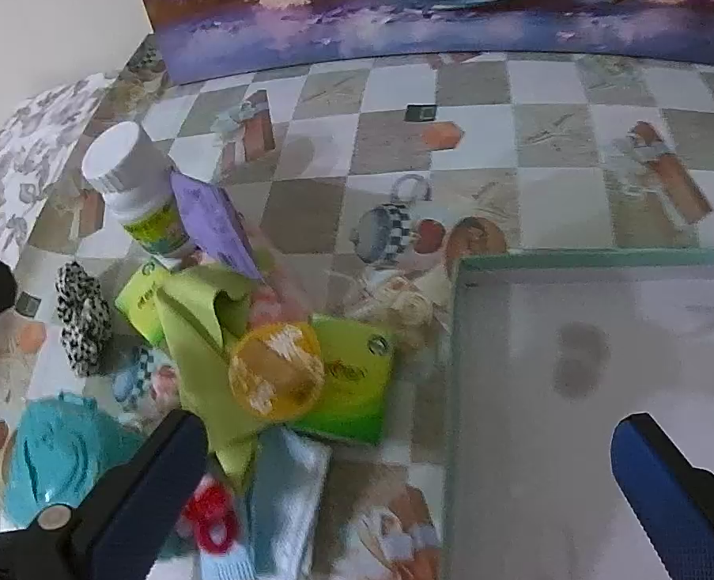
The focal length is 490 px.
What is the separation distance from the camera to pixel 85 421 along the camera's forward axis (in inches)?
8.29

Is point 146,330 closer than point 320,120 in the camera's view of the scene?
Yes

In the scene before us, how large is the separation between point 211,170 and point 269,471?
265mm

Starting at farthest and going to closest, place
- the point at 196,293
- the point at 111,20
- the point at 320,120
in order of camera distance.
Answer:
the point at 111,20
the point at 320,120
the point at 196,293

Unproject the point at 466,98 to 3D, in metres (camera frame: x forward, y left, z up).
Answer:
(0.365, -0.087, 0.155)

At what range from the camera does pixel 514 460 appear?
0.235 metres

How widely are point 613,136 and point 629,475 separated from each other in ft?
1.000

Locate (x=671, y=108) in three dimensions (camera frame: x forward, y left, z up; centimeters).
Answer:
(31.5, -25.4, 14.8)

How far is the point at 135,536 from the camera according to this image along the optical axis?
2.96 inches

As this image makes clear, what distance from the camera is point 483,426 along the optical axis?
24.7 cm

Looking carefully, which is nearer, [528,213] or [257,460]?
[257,460]

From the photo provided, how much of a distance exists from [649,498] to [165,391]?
0.273m

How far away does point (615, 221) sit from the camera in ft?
0.936

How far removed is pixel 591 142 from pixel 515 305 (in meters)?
0.149

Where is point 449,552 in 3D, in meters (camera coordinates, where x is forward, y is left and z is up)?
(0.219, -0.044, -0.134)

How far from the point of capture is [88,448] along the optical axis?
7.97 inches

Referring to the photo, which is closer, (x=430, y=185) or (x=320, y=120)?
(x=430, y=185)

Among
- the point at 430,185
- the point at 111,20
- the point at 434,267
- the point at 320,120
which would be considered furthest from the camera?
the point at 111,20

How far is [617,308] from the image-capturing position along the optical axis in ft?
0.840

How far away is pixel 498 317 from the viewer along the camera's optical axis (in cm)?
27.3

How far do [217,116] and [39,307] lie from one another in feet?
0.800

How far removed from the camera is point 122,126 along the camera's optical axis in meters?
0.293

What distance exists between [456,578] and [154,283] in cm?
26.6
